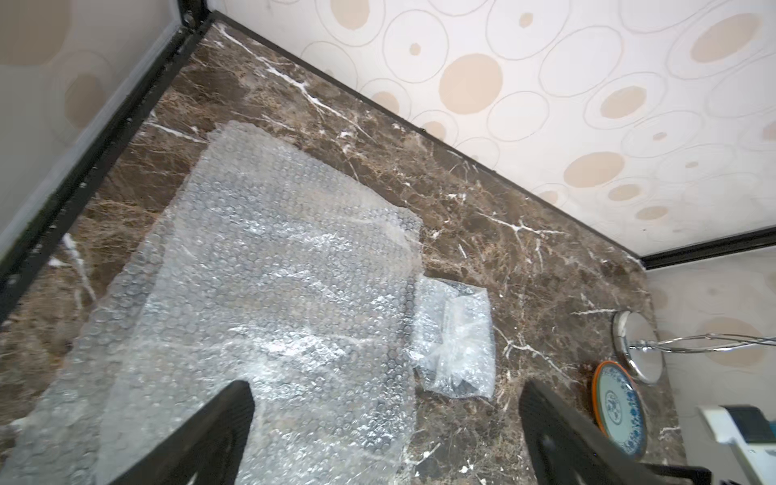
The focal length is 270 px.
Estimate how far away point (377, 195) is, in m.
0.431
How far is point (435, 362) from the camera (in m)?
0.365
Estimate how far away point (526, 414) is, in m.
0.092
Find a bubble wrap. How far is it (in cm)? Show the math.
Pixel: (262, 288)
Edges: (107, 293), (400, 455)
Size in the image = √((400 - 107)² + (455 - 293)²) = 335 px
True size ≈ 35.6 cm
Distance = focal length · true size / size in the image = 270 · 35.6 / 335 = 28.7 cm
